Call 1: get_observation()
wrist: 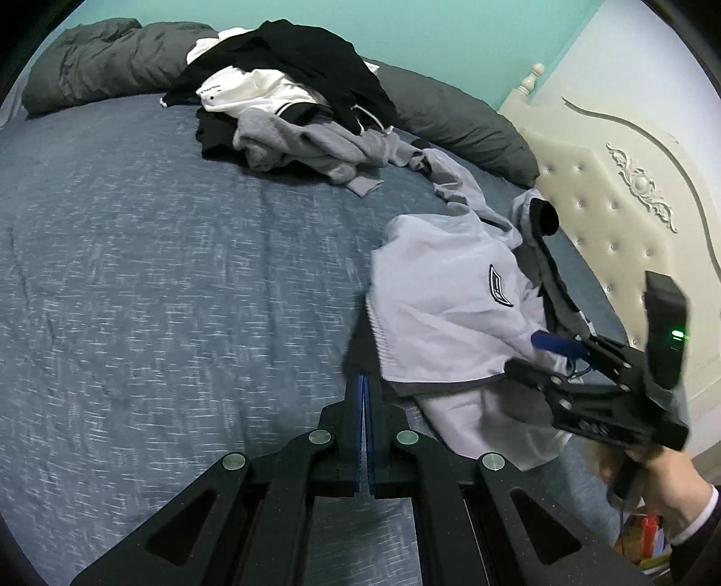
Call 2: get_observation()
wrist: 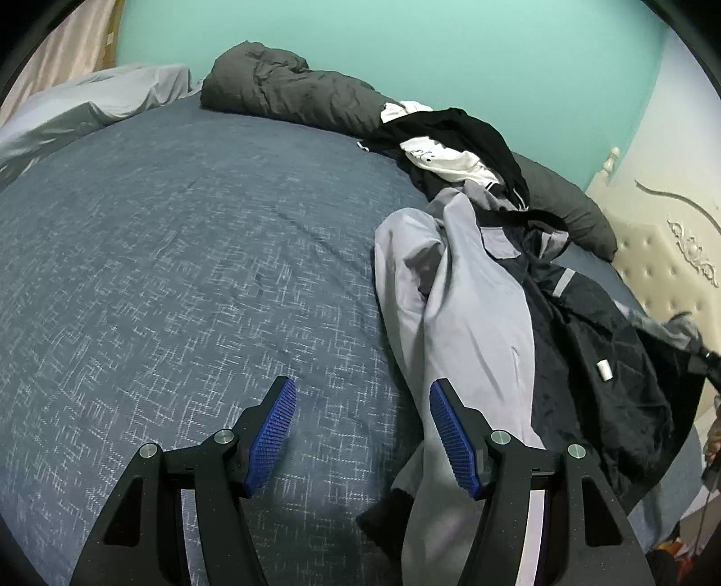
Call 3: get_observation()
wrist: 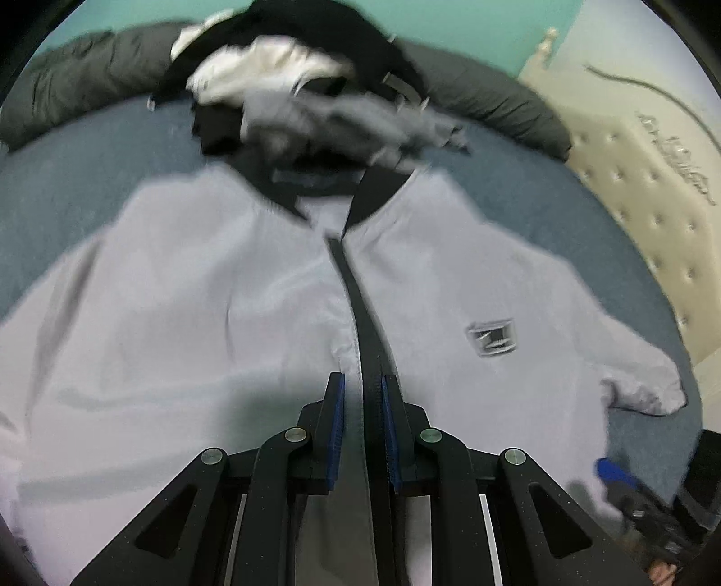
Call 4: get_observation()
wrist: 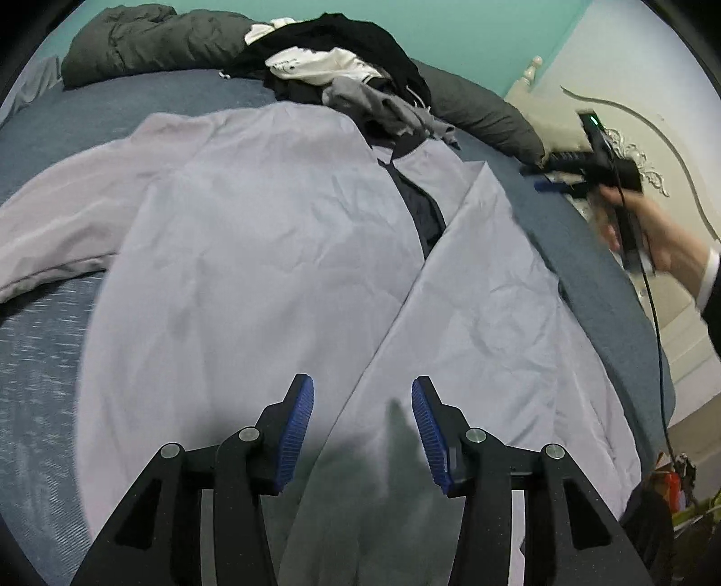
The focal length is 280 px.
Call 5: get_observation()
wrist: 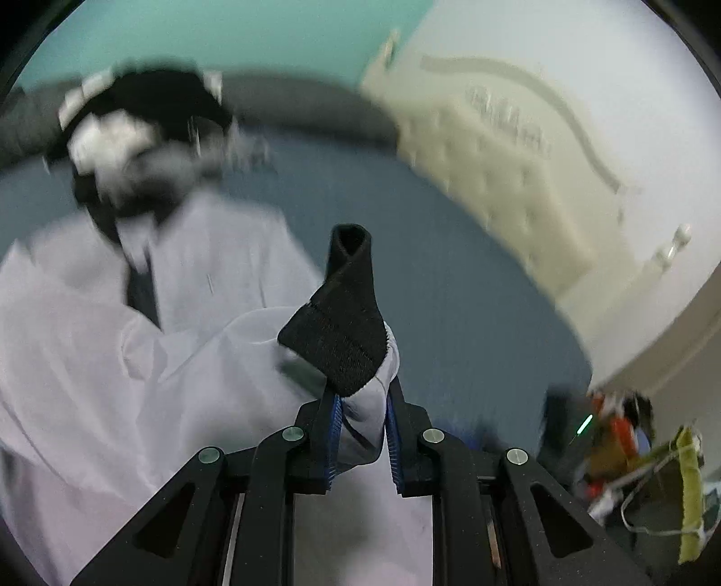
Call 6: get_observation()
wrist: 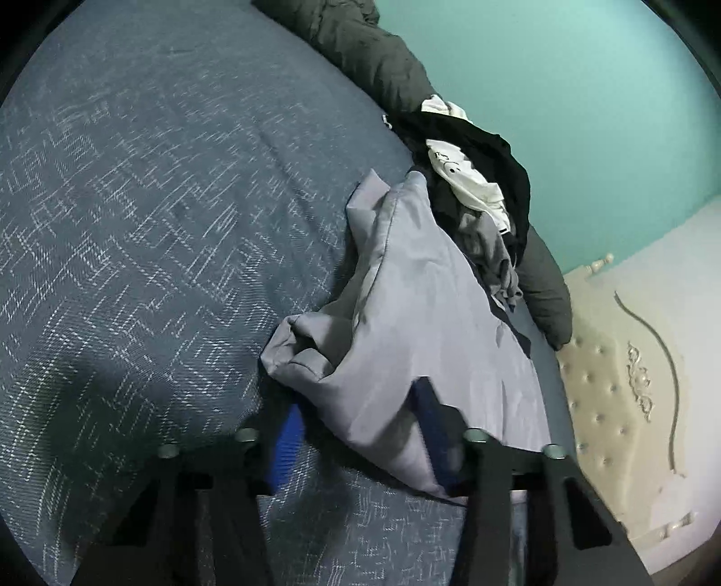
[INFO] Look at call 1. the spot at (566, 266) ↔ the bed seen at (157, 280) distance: 0.873 metres
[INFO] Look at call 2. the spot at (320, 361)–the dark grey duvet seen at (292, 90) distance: 0.766 metres
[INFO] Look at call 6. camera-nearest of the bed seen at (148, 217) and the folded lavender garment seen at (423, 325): The bed
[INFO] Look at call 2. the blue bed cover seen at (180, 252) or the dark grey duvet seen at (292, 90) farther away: The dark grey duvet
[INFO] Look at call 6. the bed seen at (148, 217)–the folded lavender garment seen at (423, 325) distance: 0.155 metres
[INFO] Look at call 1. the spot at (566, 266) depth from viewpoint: 0.623 metres
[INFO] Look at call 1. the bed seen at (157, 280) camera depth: 0.196 metres
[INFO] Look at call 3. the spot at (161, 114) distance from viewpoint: 0.327 metres
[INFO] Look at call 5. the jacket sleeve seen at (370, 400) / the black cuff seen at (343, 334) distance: 0.026 metres
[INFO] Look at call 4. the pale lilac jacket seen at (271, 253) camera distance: 0.155 metres
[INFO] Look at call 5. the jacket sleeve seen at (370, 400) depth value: 0.095 metres
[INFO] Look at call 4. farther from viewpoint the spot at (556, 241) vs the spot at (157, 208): The spot at (556, 241)
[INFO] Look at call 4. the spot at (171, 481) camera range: 0.050 metres
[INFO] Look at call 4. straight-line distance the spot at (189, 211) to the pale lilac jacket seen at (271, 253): 0.060 metres
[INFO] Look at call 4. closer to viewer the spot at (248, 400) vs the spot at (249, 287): The spot at (248, 400)
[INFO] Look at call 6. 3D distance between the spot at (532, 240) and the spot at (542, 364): 0.451 metres
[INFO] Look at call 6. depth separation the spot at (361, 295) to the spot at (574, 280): 1.036 metres
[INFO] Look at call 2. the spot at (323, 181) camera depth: 0.438 metres
